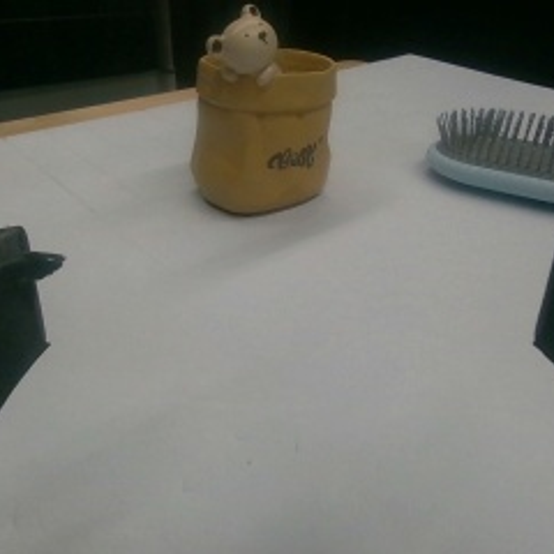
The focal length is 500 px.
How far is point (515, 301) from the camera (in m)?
0.307
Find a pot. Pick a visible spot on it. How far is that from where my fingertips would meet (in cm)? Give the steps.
Where the fingertips would meet: at (287, 255), depth ~ 10.8 cm
Pot: at (266, 128), depth ~ 34.8 cm
Forward = object depth - fingertip depth = 34.8 - 10.8 = 24.0 cm
Right of the fingertips ~ -0.4 cm
Down from the fingertips ~ -9.9 cm
Distance = sqrt(forward**2 + right**2 + down**2) = sqrt(24.0**2 + (-0.4)**2 + (-9.9)**2) = 26.0 cm
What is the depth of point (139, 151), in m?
0.471
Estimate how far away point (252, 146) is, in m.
0.355
